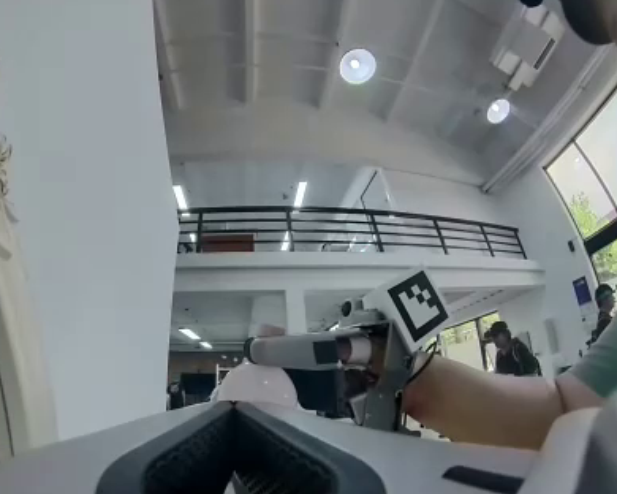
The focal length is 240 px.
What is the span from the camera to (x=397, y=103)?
469.9cm

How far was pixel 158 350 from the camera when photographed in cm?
58.0

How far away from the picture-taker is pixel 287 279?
2.86m

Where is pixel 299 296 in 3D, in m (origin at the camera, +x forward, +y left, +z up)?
(2.793, 0.091, -0.582)

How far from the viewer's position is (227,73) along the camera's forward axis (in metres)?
3.72

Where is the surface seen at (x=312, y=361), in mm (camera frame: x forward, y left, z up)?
(193, -7, -97)

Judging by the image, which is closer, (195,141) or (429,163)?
(195,141)

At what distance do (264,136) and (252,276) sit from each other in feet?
9.16

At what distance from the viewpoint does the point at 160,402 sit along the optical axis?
21.02 inches

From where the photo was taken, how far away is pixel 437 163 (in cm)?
515.2

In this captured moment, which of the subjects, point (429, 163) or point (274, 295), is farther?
point (429, 163)

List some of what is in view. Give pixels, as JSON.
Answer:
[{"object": "high ceiling", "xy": [258, 37]}]

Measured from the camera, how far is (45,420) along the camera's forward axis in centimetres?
10.6

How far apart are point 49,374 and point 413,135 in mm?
6058

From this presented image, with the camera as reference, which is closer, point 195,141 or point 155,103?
point 155,103

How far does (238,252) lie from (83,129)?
8.768ft

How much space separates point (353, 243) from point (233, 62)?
3650 mm

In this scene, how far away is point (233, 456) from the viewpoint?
80 mm
